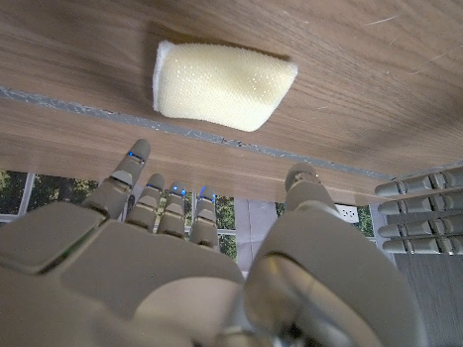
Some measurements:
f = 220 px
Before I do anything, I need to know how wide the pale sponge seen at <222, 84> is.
2.5 in.
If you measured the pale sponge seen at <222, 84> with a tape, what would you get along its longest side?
4.1 in.
